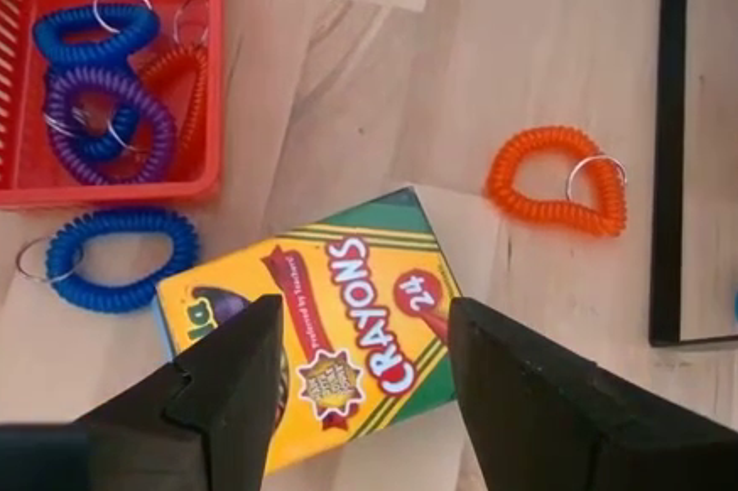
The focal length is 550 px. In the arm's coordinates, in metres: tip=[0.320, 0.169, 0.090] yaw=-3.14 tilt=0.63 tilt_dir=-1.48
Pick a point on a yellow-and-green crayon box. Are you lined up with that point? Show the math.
Yellow-and-green crayon box: pixel (330, 329)
Spot straight below the gripper: (370, 339)
Gap right in the picture ≈ -0.013 m
Gap up in the picture ≈ 0.003 m
Picture right, in the arm's axes = (cos(yaw), sin(yaw)) = (cos(-3.14), sin(-3.14)) = (-1.000, -0.002)
Picture up, in the arm's axes = (-sin(yaw), cos(yaw)) = (0.002, -1.000)
Move = gap right × picture right + gap up × picture up = -0.013 × (-1.000, -0.002) + 0.003 × (0.002, -1.000) = (0.013, -0.003) m
New position = tip + move = (0.320, 0.169) + (0.013, -0.003) = (0.333, 0.166) m
Distance to move = √(0.013² + (-0.003)²) = 0.013 m
Lined up (within 0.02 m)? 0.013 < 0.02, so yes
